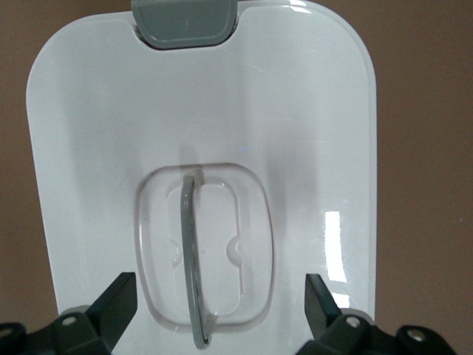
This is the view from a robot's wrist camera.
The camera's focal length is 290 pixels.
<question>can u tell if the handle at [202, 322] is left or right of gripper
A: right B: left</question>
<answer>B</answer>
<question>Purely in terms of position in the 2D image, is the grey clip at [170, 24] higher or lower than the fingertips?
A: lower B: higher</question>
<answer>B</answer>
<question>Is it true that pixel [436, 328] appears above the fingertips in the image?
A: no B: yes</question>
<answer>A</answer>
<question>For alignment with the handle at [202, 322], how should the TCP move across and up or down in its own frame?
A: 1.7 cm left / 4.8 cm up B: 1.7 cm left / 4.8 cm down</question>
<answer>B</answer>
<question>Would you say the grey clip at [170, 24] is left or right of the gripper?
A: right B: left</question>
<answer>B</answer>
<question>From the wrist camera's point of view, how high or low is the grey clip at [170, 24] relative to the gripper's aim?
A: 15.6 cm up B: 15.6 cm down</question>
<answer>A</answer>
